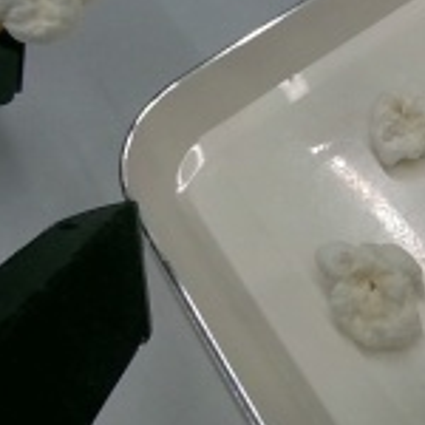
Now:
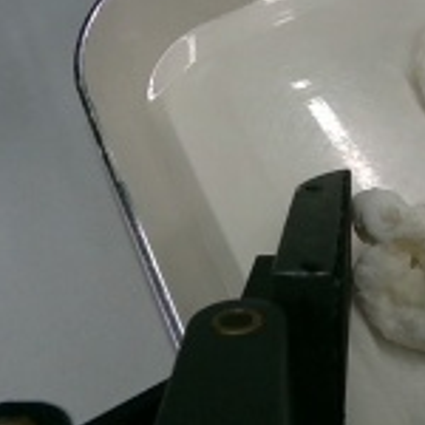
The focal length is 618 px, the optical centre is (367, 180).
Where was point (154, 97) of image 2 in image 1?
[182, 190]
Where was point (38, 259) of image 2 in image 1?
hidden
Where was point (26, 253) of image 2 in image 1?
hidden
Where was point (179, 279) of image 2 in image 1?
[217, 323]
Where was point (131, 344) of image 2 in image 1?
[189, 377]
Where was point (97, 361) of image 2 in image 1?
[167, 393]
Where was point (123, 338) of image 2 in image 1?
[183, 374]
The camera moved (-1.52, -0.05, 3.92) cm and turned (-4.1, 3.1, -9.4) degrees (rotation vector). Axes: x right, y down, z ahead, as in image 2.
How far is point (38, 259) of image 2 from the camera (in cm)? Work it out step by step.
In image 1: hidden, so can't triangulate
Depth by eye ~ 12.0 cm
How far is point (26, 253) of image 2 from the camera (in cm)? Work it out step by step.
In image 1: hidden, so can't triangulate
Depth by eye ~ 12.1 cm
